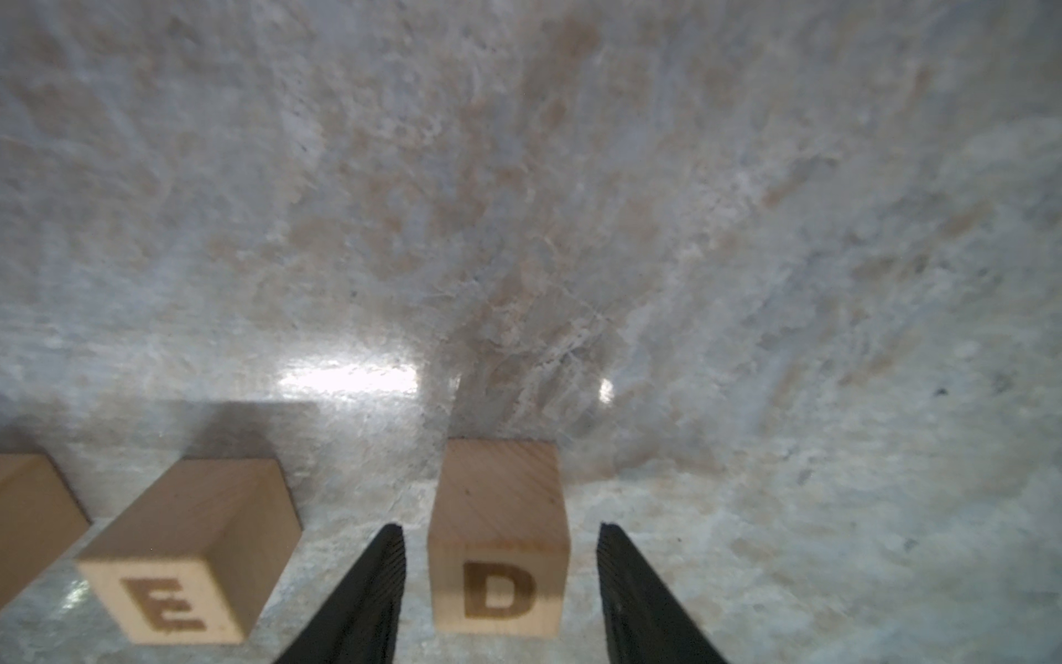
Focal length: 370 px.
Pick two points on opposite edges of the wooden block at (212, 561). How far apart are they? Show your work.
Actual span ~ 4.1 cm
Edges: (146, 490), (260, 611)
Span in the image = sqrt((260 - 146)**2 + (611 - 490)**2) = 166 px
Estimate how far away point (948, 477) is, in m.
0.106
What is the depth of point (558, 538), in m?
0.079
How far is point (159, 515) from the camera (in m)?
0.090
